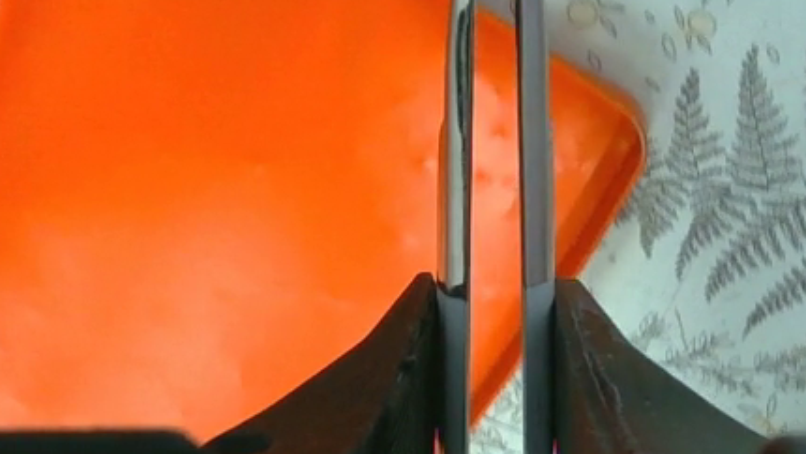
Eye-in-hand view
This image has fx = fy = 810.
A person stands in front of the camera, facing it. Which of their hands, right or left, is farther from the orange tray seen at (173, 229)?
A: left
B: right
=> A
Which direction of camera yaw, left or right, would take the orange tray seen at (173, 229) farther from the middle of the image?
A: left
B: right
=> B
